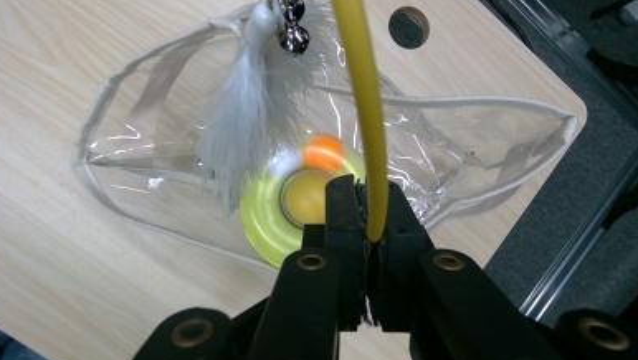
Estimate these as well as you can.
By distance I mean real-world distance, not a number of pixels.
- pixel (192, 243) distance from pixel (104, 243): 8.6 cm
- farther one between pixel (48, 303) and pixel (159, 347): pixel (48, 303)
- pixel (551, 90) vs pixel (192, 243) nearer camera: pixel (192, 243)
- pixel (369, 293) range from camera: 8.9 cm
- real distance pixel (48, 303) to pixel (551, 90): 61.5 cm
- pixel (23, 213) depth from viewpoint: 36.1 cm
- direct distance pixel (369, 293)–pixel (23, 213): 40.8 cm
